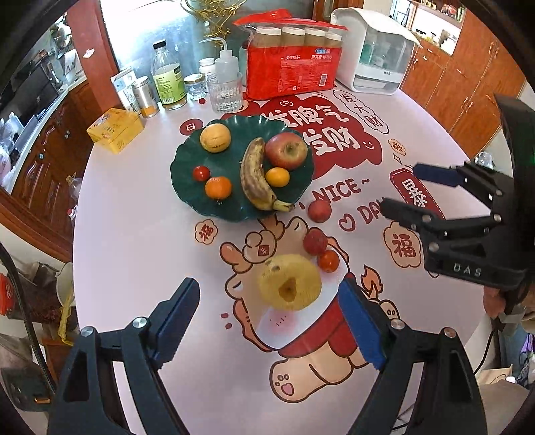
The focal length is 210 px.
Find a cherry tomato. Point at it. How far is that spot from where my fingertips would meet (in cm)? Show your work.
Where the fingertips would meet: at (265, 280), depth ≈ 13.1 cm
Cherry tomato: at (328, 261), depth ≈ 25.8 cm
Forward = object depth - fingertip depth = 25.8 - 13.1 = 12.7 cm
Right of the fingertips ≈ 8.2 cm
Down from the fingertips ≈ 1.0 cm
Straight-line distance = √(forward² + right² + down²) = √(12.7² + 8.2² + 1.0²) = 15.2 cm
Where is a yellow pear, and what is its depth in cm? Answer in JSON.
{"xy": [289, 282], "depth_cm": 21.3}
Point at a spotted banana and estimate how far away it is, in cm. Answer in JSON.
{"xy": [251, 177], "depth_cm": 28.7}
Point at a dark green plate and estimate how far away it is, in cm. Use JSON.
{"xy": [187, 167], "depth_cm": 33.0}
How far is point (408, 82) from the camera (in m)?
1.32
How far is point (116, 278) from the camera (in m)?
0.25
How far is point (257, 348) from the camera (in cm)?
22.7
